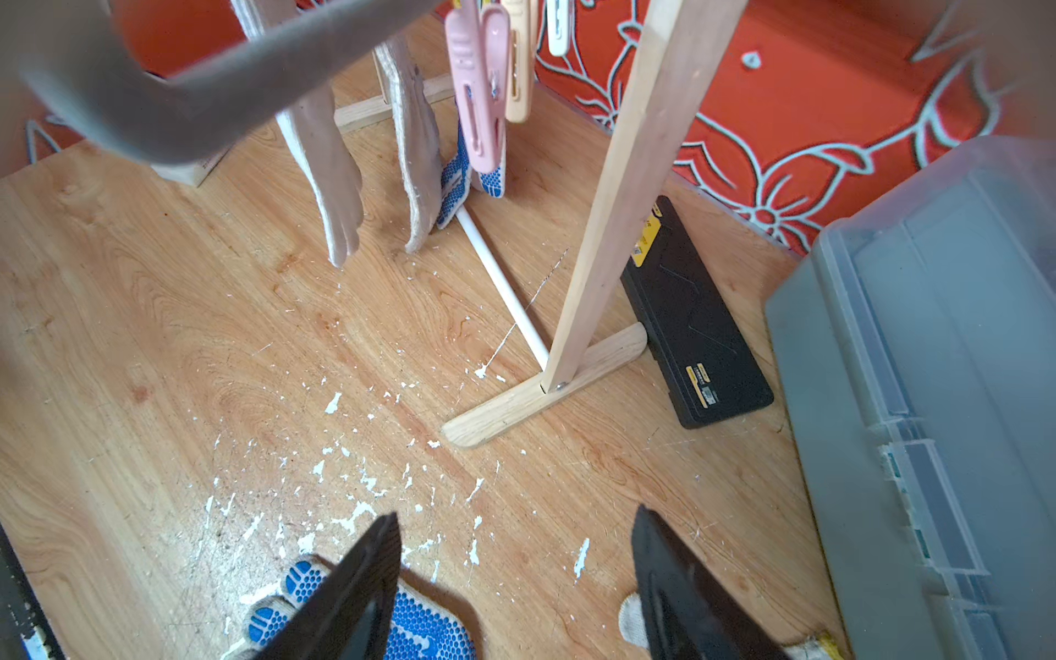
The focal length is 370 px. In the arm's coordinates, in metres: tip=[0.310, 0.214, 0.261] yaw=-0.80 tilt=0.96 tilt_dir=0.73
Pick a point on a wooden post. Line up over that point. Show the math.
Wooden post: pixel (687, 33)
Where the gripper would land: (498, 533)
Error right in the image ≈ 0.046 m
Error up in the image ≈ 0.123 m
Image right, in the arm's axes = (cos(yaw), sin(yaw)) = (cos(-0.80), sin(-0.80)) = (0.697, -0.717)
Image up, in the arm's axes = (-sin(yaw), cos(yaw)) = (0.717, 0.697)
Move = error right × image right + error up × image up = 0.046 × (0.697, -0.717) + 0.123 × (0.717, 0.697) = (0.120, 0.053) m
Target = tip + move = (0.310, 0.214) + (0.120, 0.053) = (0.430, 0.267) m
Length of the move = √(0.120² + 0.053²) = 0.131 m
Lined up to begin with (within 0.02 m)? 0.131 ≥ 0.02, so no
